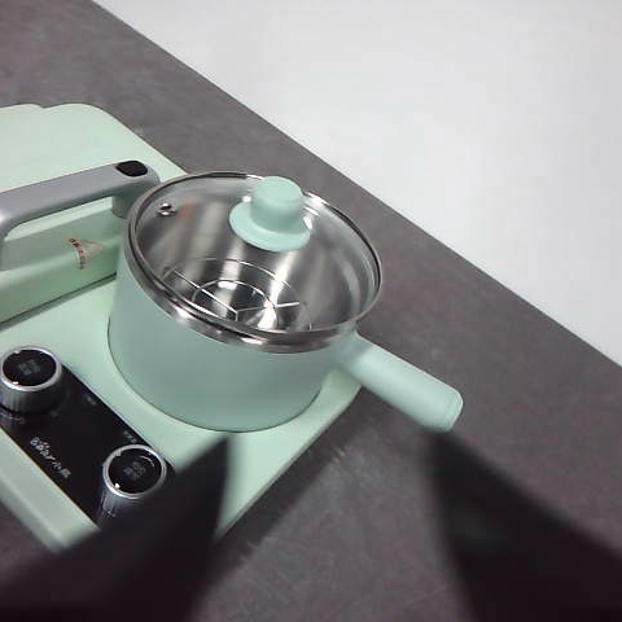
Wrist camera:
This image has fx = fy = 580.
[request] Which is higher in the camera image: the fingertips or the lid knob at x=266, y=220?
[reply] the lid knob at x=266, y=220
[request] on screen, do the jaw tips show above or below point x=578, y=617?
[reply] above
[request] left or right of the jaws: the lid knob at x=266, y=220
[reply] left
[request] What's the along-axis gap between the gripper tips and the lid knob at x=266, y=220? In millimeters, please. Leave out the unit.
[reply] 231
